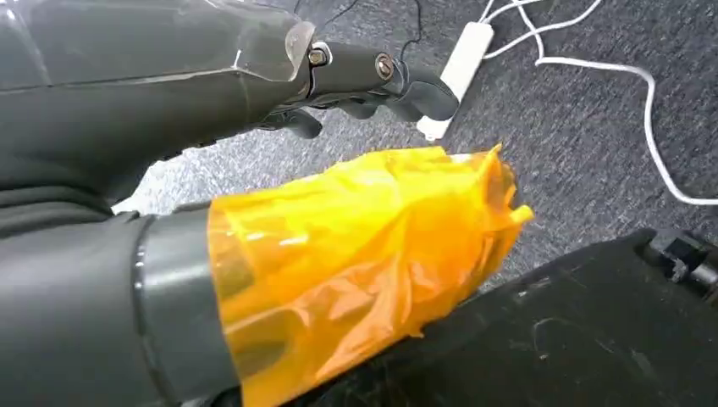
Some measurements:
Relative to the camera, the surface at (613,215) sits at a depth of 45 cm.
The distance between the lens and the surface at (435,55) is 64 cm.
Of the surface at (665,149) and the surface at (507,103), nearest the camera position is the surface at (665,149).
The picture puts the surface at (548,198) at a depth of 50 cm.
